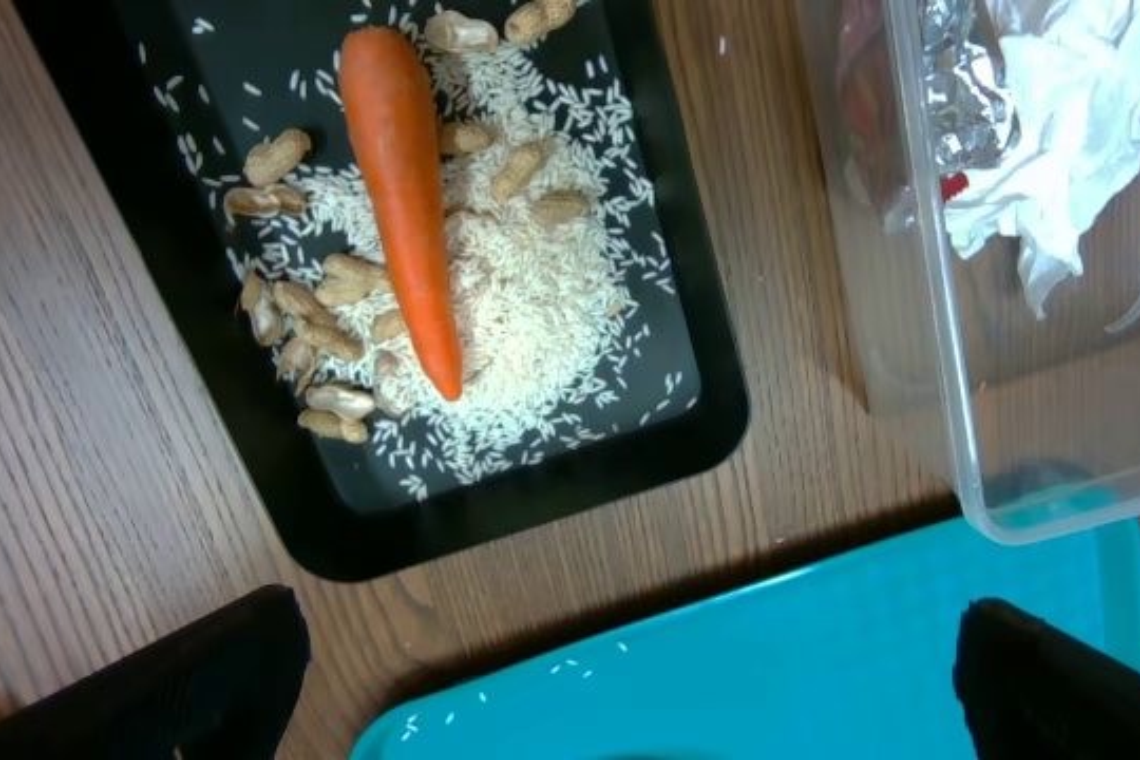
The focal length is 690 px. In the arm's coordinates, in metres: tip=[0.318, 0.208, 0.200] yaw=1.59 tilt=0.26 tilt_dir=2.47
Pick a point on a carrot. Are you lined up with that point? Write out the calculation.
Carrot: pixel (385, 81)
Going straight down, the gripper lands at: (552, 342)
Offset right in the picture ≈ -0.055 m
Offset up in the picture ≈ 0.095 m
Picture right, in the arm's axes = (cos(yaw), sin(yaw)) = (cos(1.59), sin(1.59)) = (-0.019, 1.000)
Picture up, in the arm's axes = (-sin(yaw), cos(yaw)) = (-1.000, -0.019)
Move = offset right · picture right + offset up · picture up = -0.055 · (-0.019, 1.000) + 0.095 · (-1.000, -0.019) = (-0.094, -0.057) m
Goal = tip + move = (0.318, 0.208) + (-0.094, -0.057) = (0.224, 0.151) m
Length of the move = √((-0.094)² + (-0.057)²) = 0.110 m
Lined up (within 0.02 m)? 0.110 ≥ 0.02, so no
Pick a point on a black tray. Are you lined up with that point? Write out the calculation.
Black tray: pixel (357, 530)
Going straight down, the gripper lands at: (552, 342)
Offset right in the picture ≈ -0.085 m
Offset up in the picture ≈ -0.080 m
Picture right, in the arm's axes = (cos(yaw), sin(yaw)) = (cos(1.59), sin(1.59)) = (-0.019, 1.000)
Picture up, in the arm's axes = (-sin(yaw), cos(yaw)) = (-1.000, -0.019)
Move = offset right · picture right + offset up · picture up = -0.085 · (-0.019, 1.000) + (-0.080) · (-1.000, -0.019) = (0.082, -0.083) m
Goal = tip + move = (0.318, 0.208) + (0.082, -0.083) = (0.400, 0.125) m
Length of the move = √(0.082² + (-0.083)²) = 0.117 m
Lined up (within 0.02 m)? 0.117 ≥ 0.02, so no
